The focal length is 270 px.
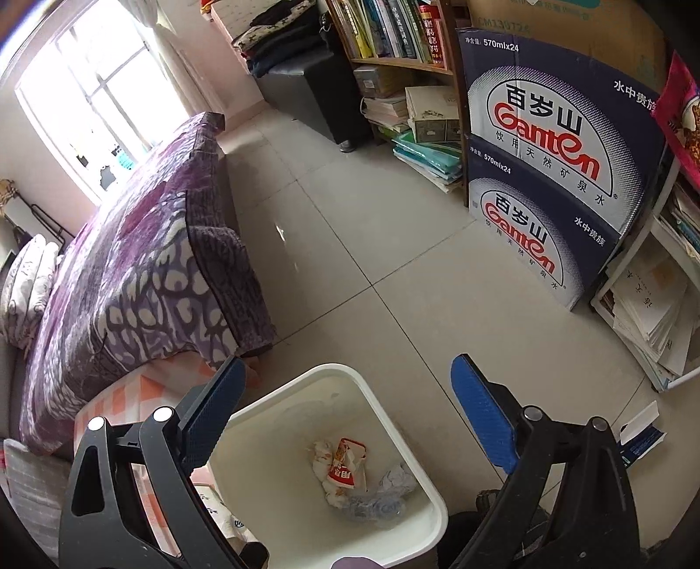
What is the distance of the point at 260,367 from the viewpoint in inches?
23.98

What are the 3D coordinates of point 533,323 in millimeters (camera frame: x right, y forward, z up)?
(386, 468, -79)

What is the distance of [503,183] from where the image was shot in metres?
0.453

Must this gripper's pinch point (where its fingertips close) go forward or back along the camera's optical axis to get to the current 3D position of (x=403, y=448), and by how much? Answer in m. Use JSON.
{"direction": "forward", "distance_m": 0.080}

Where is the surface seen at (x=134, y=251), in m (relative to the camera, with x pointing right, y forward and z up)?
(-0.422, 0.401, 0.066)

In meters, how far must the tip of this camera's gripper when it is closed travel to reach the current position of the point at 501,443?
0.081

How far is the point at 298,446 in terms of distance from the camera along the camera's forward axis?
412mm

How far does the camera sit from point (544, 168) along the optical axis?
0.341m

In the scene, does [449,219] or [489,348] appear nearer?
[489,348]

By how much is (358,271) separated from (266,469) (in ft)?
1.613

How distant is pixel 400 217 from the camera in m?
0.727

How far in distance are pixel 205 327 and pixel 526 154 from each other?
626 mm

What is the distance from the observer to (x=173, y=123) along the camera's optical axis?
5.343 ft

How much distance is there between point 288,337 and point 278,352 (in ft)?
0.145

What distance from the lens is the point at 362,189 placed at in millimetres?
842

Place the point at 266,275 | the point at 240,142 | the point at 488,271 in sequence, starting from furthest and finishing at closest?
the point at 240,142, the point at 266,275, the point at 488,271

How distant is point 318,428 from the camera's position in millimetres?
396

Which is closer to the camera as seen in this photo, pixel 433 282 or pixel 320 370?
pixel 320 370

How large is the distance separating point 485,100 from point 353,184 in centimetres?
56.2

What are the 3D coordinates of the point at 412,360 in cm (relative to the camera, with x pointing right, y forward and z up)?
(12.6, 51.9, -15.0)

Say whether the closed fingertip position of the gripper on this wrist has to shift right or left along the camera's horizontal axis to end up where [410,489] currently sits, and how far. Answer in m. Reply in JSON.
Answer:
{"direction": "right", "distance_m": 0.101}

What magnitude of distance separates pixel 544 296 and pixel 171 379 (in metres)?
0.789

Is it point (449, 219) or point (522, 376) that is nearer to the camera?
point (522, 376)

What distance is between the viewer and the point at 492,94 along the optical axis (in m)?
0.335

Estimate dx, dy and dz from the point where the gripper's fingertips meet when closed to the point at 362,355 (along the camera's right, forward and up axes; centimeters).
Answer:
(2.5, 42.8, -11.0)

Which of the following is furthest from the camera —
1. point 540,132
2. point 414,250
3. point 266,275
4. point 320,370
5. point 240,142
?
point 240,142

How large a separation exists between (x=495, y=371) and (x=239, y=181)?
1306mm
